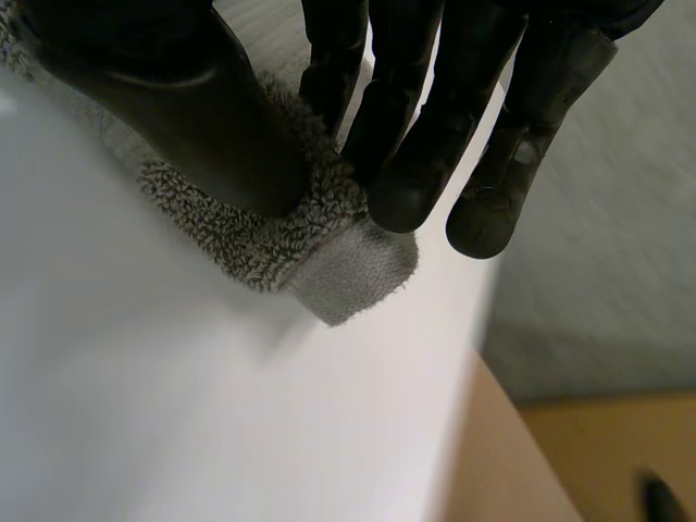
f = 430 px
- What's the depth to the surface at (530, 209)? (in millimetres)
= 665
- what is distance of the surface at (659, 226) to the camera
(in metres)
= 0.603
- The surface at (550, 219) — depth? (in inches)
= 26.0
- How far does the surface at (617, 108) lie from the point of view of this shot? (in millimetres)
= 547
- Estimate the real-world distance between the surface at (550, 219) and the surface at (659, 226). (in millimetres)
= 142
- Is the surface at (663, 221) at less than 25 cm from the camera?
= no
